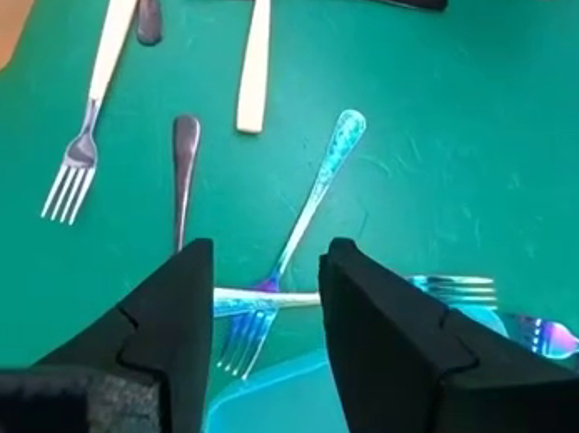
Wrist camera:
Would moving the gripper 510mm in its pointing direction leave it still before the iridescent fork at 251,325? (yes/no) no
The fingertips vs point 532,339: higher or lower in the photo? higher
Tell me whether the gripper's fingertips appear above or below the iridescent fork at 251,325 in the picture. above
